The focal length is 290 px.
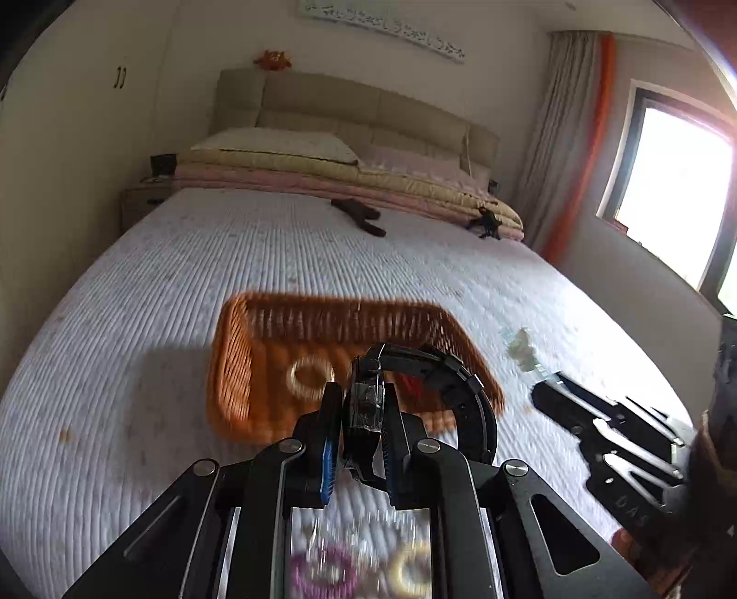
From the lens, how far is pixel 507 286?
0.751m

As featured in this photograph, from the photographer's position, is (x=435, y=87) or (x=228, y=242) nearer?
(x=228, y=242)

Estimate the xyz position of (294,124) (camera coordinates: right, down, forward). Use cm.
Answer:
(-40.7, -99.0, 135.8)

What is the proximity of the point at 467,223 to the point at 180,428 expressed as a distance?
136.9 centimetres

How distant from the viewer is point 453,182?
1.271 metres

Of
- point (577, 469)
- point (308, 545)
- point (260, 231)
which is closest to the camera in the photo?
point (308, 545)

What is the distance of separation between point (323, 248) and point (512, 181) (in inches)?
81.55

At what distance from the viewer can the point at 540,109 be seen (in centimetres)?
164.6

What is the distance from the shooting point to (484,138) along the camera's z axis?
167.1 cm

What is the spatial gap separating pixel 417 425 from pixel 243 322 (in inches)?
10.42

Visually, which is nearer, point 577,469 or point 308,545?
point 308,545

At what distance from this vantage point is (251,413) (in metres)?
0.241

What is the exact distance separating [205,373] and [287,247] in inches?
14.63

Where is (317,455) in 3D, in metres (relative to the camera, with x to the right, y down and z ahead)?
(-0.015, 0.045, 0.074)

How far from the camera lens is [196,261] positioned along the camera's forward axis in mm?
458

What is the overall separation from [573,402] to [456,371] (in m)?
0.078

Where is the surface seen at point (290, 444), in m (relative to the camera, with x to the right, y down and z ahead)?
(-0.024, 0.044, 0.077)

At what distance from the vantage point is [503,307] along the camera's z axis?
0.621m

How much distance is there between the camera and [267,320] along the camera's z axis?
0.323 meters

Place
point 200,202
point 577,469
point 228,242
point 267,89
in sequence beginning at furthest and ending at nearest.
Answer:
point 267,89, point 200,202, point 228,242, point 577,469

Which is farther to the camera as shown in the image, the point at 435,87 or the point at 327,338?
the point at 435,87

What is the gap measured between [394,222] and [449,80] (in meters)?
1.427

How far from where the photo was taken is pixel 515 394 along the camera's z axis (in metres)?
0.371
